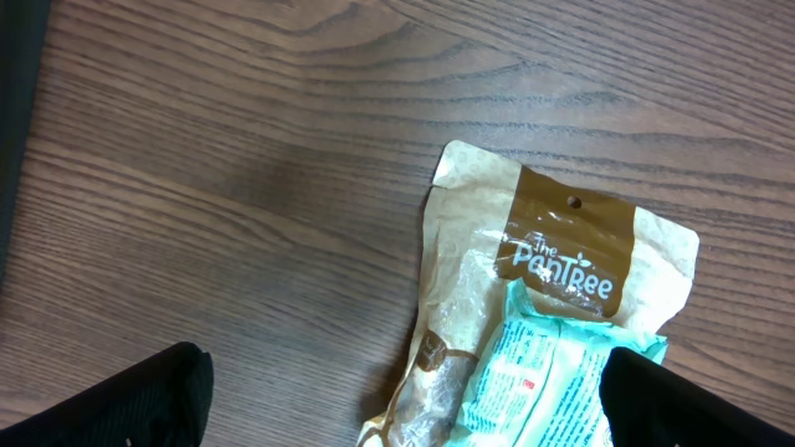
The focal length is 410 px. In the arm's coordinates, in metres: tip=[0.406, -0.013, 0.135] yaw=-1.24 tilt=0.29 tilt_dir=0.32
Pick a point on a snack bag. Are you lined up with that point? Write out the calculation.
Snack bag: pixel (600, 256)
Spot straight below the gripper: (397, 241)
Error right in the picture ≈ 0.106 m
Error up in the picture ≈ -0.002 m
Picture right, in the arm's axes = (cos(yaw), sin(yaw)) = (cos(-1.24), sin(-1.24)) = (0.325, -0.946)
Picture up, in the arm's axes = (-sin(yaw), cos(yaw)) = (0.946, 0.325)
Move = error right × picture right + error up × picture up = 0.106 × (0.325, -0.946) + (-0.002) × (0.946, 0.325) = (0.033, -0.101) m
Goal = tip + move = (0.406, -0.013) + (0.033, -0.101) = (0.439, -0.114) m
Distance to move = √(0.033² + (-0.101)²) = 0.106 m
Lined up (within 0.02 m)? 0.106 ≥ 0.02, so no
